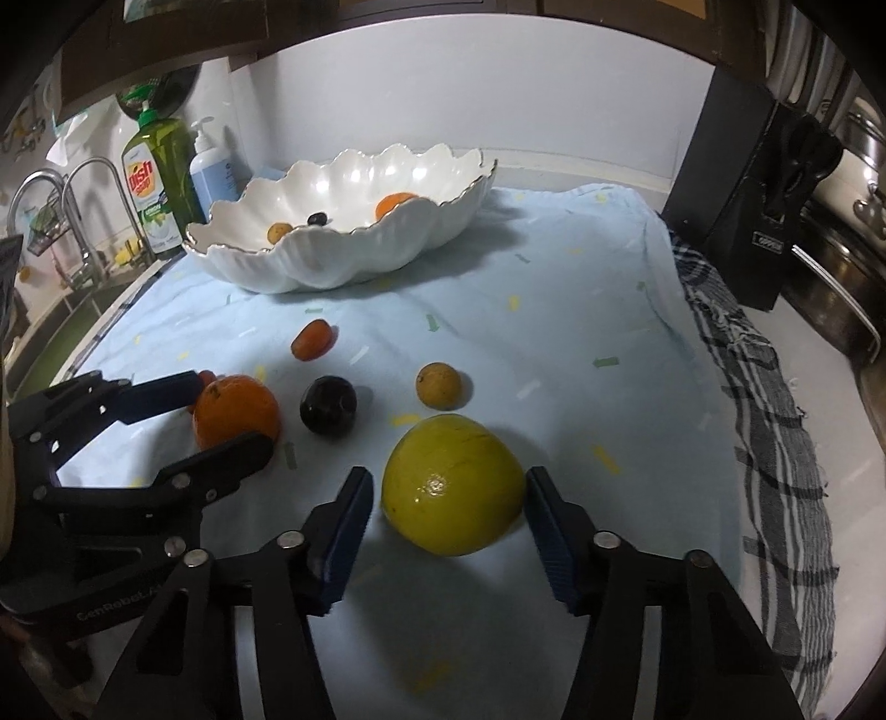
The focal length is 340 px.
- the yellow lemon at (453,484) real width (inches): 1.7
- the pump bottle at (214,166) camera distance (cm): 31.5
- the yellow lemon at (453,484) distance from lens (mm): 92
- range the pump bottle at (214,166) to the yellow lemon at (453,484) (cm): 50.7
